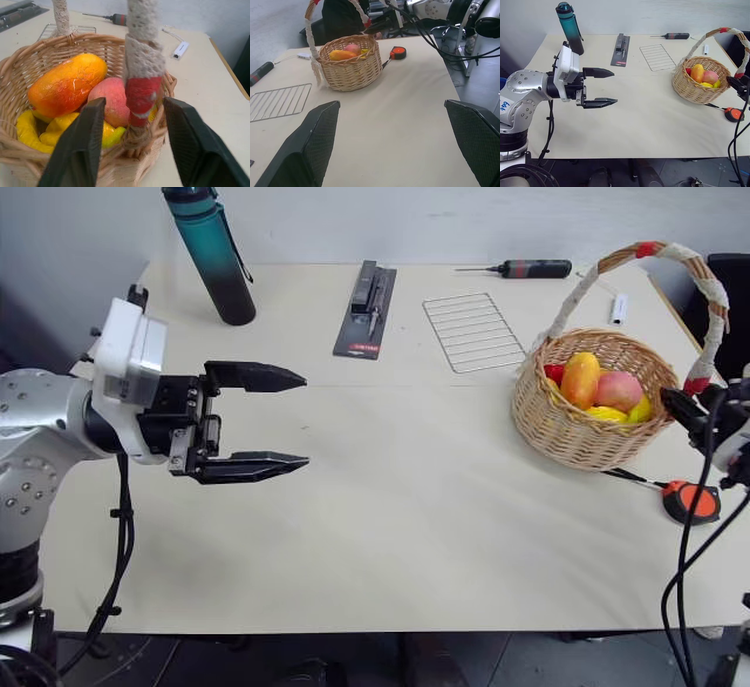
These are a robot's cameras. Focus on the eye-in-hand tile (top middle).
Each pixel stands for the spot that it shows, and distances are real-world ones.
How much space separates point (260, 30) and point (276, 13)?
144mm

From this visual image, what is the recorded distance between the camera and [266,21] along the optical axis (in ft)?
2.521

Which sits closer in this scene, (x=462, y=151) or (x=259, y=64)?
(x=462, y=151)

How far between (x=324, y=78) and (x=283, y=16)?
2.092 ft

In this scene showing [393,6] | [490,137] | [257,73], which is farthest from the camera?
[257,73]

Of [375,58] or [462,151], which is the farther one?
[375,58]

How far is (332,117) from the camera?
9.0 cm

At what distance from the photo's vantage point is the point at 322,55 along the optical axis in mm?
495

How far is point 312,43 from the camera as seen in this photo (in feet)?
1.334

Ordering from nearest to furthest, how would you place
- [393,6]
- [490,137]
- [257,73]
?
[490,137]
[393,6]
[257,73]

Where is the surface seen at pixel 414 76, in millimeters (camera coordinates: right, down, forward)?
(129, -56, 503)

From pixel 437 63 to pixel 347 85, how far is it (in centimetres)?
32.2

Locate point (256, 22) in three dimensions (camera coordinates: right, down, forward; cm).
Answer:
(-56.5, -34.3, 72.9)

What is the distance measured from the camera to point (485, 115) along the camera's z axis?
0.070m

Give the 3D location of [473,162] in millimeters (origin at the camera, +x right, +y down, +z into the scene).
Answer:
(48, 34, 75)

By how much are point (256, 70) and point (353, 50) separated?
1.670ft

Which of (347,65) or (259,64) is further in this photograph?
(259,64)

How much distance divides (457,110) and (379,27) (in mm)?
403

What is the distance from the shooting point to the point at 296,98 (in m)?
0.515

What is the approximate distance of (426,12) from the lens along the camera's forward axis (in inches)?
15.92

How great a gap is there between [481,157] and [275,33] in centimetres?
100.1

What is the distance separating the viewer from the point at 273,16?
80.1 centimetres

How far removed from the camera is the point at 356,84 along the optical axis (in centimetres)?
46.6
